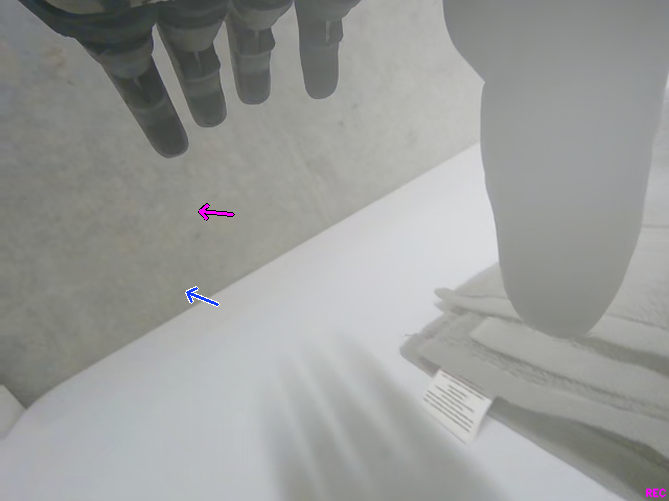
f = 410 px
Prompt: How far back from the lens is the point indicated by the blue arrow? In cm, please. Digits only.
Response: 69

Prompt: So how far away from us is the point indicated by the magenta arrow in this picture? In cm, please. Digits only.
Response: 67

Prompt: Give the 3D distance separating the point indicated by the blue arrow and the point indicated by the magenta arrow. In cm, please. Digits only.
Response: 14

